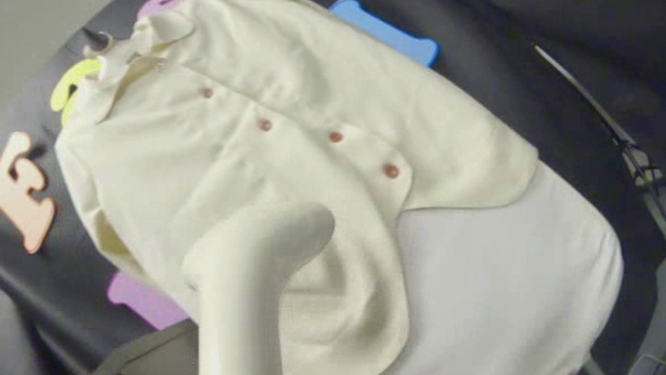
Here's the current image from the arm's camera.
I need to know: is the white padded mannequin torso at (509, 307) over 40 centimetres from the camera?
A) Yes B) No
B)
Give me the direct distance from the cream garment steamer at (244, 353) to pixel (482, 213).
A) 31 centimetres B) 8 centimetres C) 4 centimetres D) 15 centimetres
A)
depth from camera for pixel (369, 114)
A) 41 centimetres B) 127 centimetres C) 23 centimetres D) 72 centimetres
A)
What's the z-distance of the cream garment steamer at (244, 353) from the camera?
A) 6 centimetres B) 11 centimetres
B)
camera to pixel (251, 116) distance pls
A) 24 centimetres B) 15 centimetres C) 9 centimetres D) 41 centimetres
D)
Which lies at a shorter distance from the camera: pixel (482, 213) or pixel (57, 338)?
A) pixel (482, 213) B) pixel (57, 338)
A)
